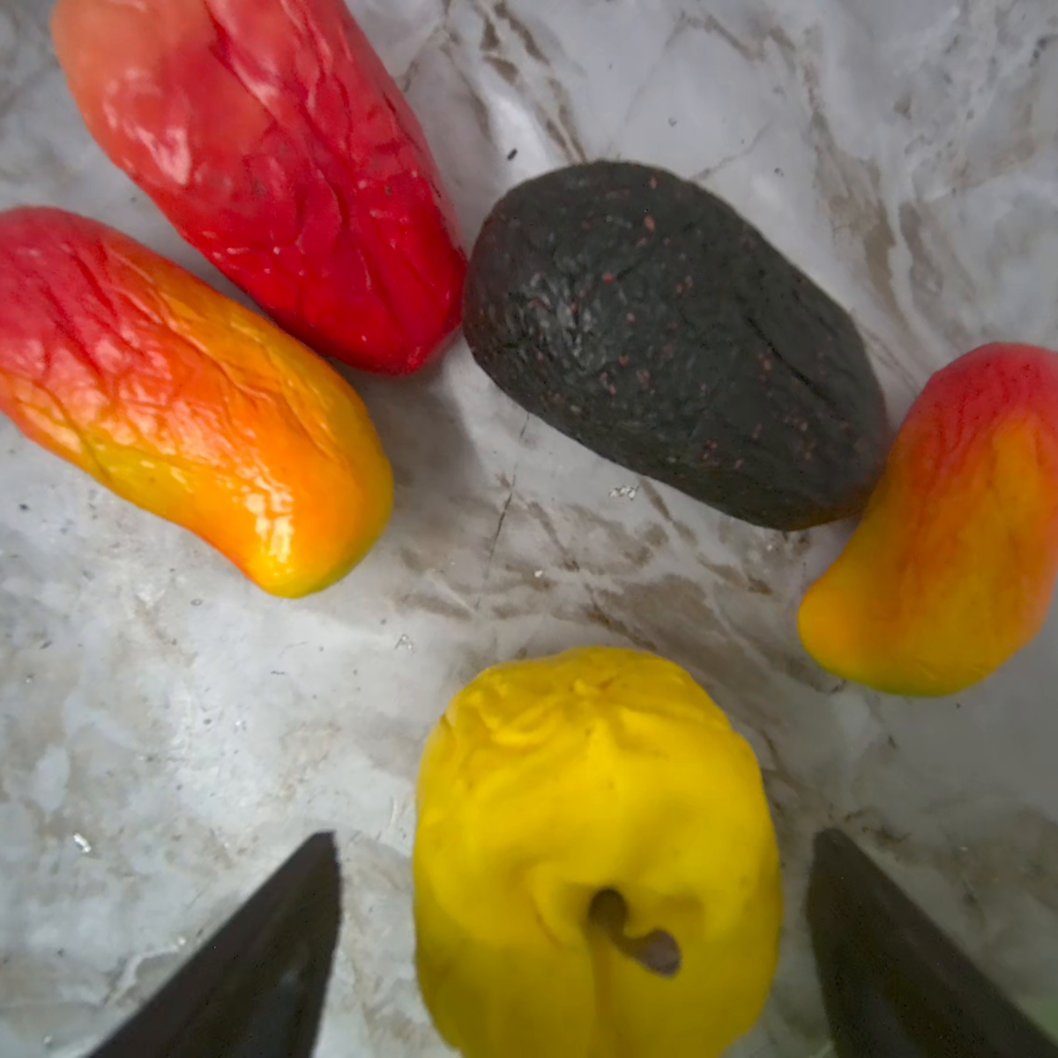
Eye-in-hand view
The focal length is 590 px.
A hand sweeping in sideways from the left side of the frame would come level with which one first, the red-orange elongated fruit seen at (122, 361) or the dark oval fruit seen at (651, 328)? Answer: The red-orange elongated fruit.
If someone behind the camera can't find the red-orange elongated fruit seen at (122, 361), should I say check to the right or left of the dark oval fruit seen at (651, 328)? Answer: Left.
